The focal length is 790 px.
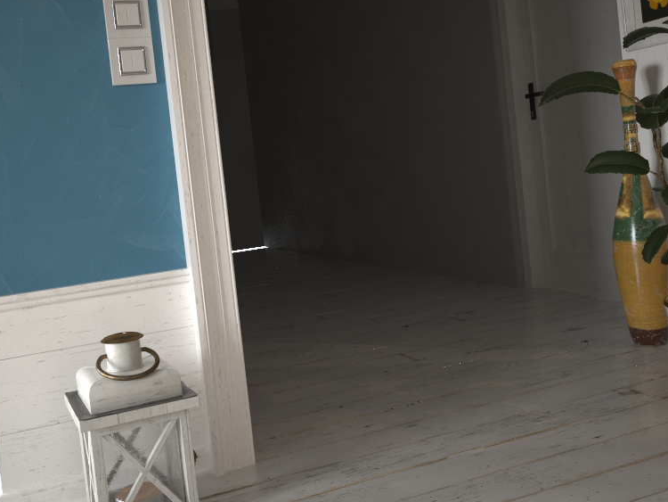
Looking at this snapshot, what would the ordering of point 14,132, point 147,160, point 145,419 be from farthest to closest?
point 147,160
point 14,132
point 145,419

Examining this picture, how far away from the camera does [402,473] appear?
2187 mm

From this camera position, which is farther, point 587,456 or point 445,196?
point 445,196

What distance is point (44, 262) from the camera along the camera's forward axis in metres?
2.08

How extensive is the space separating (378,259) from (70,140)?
14.1ft

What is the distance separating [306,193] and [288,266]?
0.90 m

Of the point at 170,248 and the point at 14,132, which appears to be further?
the point at 170,248

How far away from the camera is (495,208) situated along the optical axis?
4776 mm

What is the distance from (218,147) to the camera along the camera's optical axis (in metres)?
2.24

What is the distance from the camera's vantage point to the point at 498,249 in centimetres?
482

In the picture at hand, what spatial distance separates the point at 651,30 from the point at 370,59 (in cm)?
349

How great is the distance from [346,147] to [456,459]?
448 cm

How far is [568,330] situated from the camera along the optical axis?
358 cm

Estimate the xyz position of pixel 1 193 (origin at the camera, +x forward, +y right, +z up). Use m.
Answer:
(2.03, -0.88, 0.15)

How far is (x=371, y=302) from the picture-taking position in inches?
185

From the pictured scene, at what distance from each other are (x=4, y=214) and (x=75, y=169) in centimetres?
22

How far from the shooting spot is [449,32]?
4917mm

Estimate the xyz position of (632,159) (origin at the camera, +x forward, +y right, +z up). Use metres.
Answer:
(2.55, 0.95, 0.29)

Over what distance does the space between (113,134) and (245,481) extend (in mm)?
1027

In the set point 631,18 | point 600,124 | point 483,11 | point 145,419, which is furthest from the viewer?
point 483,11

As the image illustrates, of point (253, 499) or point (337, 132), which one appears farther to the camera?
point (337, 132)

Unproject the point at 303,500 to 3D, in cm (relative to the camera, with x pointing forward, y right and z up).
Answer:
(207, -8, -63)

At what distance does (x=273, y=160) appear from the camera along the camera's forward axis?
26.4ft
